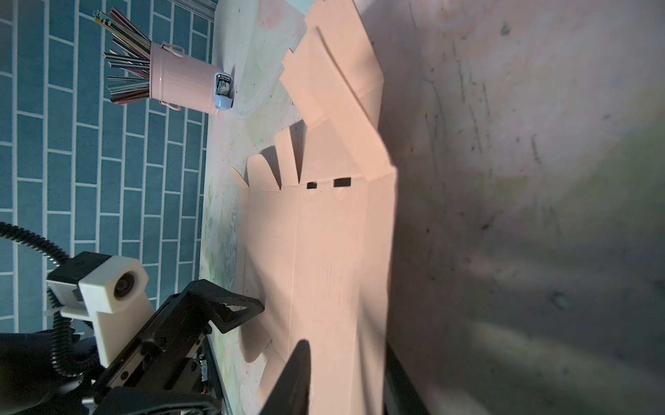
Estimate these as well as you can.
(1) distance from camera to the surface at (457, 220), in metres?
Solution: 0.095 metres
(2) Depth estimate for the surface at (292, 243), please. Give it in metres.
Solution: 0.187 metres
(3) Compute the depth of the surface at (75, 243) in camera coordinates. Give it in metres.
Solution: 0.552 metres
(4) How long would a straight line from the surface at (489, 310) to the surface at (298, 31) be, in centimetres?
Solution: 24.8 centimetres
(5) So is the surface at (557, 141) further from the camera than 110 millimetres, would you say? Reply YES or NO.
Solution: NO
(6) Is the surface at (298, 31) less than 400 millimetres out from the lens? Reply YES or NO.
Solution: YES
